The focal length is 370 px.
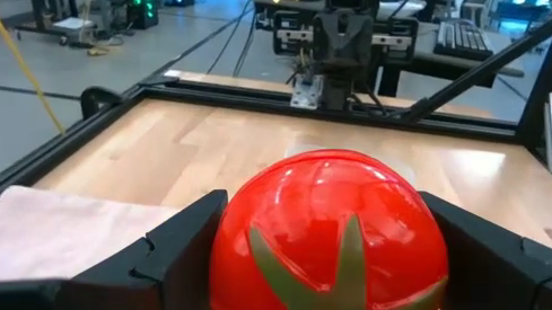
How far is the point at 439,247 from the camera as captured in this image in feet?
0.247

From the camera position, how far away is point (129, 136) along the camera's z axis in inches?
22.30

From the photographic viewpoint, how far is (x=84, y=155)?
1.681 feet

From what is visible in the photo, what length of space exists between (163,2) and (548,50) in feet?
17.289

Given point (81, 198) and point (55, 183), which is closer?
point (81, 198)

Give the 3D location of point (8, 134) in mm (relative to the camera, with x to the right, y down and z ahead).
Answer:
(-1479, -113, 2074)

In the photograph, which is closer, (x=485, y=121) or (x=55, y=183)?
(x=55, y=183)

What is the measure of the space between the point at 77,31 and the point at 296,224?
13.219 feet

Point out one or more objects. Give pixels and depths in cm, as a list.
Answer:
- ball (230,263): 7.2 cm

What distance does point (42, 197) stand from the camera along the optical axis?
0.388m

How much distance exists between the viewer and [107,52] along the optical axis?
3441 millimetres

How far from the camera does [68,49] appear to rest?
137.00 inches

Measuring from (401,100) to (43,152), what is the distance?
636mm

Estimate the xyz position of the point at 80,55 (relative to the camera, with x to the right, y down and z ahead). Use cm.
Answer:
(-174.0, -88.7, 331.0)

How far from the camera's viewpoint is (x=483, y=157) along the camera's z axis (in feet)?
1.939

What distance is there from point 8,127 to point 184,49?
1.935 meters

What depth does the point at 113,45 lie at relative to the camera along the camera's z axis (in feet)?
11.855

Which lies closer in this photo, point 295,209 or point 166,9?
point 295,209
